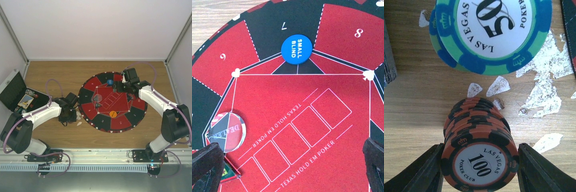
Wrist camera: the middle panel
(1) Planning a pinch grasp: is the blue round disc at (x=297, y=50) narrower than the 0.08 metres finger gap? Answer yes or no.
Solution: yes
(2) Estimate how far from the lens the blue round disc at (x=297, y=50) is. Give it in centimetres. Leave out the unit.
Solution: 23.9
